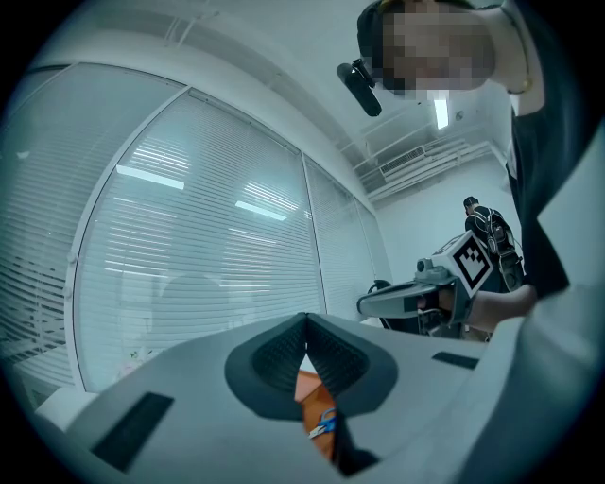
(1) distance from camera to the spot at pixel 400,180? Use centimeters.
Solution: about 214.4 cm
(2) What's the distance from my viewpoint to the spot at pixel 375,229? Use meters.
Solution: about 2.348 m
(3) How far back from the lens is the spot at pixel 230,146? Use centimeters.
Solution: about 66.9 cm
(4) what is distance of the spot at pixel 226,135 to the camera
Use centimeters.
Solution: about 66.8 cm
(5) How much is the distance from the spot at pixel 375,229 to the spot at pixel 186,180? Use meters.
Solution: about 2.576 m
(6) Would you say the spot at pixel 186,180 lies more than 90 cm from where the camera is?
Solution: no
